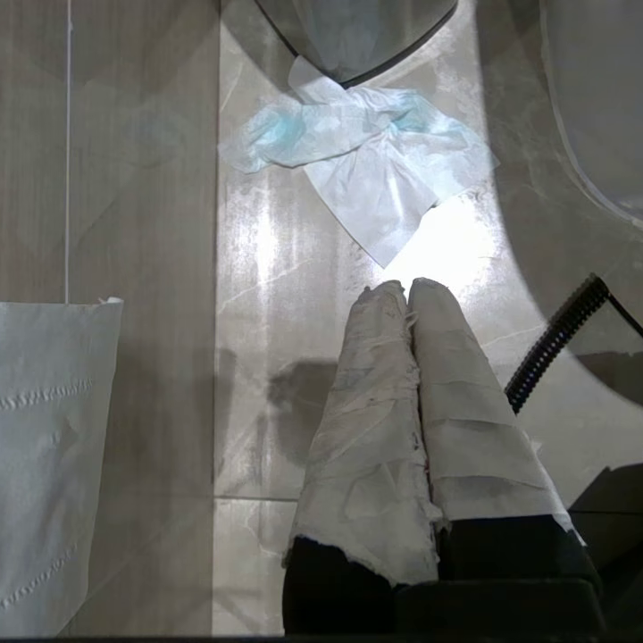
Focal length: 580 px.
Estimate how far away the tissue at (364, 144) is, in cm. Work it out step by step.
Physical size: about 13.9 cm
Edge pixels: (326, 202), (402, 89)
Apparent size = sqrt((402 - 326)^2 + (202 - 89)^2) = 136 px
Distance = focal length * physical size / apparent size = 580 * 13.9 / 136 = 59.3 cm
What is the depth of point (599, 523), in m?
0.60
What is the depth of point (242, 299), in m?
0.61
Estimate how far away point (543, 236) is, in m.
0.59
